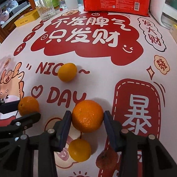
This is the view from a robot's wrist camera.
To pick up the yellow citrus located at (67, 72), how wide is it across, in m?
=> 0.036 m
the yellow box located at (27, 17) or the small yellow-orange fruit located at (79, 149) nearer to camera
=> The small yellow-orange fruit
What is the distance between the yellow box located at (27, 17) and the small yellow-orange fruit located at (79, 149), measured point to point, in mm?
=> 614 mm
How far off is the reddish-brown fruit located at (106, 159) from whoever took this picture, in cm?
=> 9.5 cm
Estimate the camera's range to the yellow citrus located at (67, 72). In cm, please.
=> 15.2 cm
